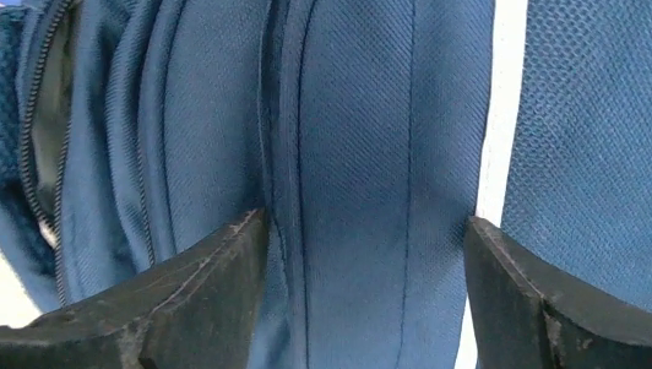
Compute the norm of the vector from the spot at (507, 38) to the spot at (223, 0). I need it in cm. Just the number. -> 7.1
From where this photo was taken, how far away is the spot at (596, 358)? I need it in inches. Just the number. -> 2.5
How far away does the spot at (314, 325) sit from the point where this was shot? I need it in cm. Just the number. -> 15.8
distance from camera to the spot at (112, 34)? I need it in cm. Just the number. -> 15.0
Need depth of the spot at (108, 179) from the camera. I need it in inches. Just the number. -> 6.5
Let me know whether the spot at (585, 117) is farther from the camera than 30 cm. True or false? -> False
